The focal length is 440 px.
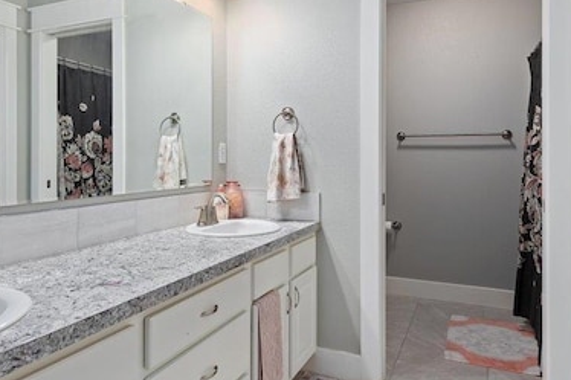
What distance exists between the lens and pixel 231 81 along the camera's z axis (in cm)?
255

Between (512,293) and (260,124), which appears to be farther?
(512,293)

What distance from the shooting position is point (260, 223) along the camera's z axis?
90.9 inches

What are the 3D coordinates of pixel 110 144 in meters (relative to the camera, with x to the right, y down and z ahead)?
(-0.71, -0.19, 1.74)

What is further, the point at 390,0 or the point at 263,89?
the point at 390,0

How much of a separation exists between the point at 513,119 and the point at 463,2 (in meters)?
1.01

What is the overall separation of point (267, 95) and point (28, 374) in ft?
6.32

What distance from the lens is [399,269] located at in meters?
3.91

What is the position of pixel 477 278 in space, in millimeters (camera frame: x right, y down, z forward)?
(1488, 687, 3669)

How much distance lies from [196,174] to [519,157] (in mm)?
2570

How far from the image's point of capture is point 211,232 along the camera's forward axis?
81.6 inches

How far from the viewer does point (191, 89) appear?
7.44 ft

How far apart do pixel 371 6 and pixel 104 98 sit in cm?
139

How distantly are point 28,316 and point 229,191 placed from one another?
1611mm

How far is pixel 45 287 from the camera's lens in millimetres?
1096

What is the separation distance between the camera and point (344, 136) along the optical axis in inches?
92.7

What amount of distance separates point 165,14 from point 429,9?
248 cm

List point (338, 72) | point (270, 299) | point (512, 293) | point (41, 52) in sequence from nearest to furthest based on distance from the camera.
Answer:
point (41, 52)
point (270, 299)
point (338, 72)
point (512, 293)

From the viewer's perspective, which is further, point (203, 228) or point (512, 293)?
point (512, 293)

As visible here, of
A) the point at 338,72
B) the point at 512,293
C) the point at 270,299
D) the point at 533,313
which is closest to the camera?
the point at 270,299

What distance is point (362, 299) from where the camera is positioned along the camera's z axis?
2368 millimetres

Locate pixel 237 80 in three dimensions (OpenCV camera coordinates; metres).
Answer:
(-0.29, -0.64, 2.54)

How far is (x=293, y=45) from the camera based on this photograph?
2.41 m
